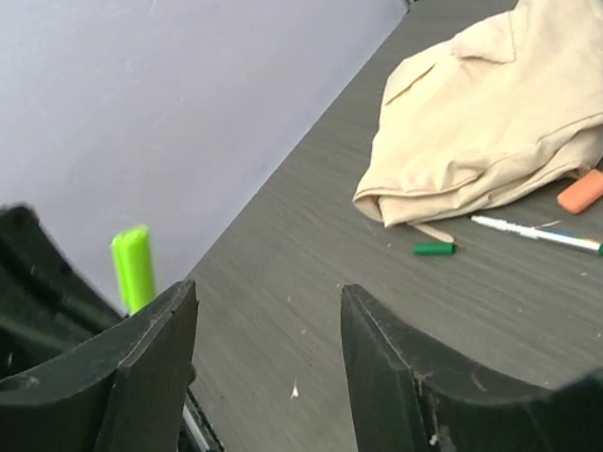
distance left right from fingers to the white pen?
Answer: Right 0.265 m
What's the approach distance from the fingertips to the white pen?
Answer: 0.160 m
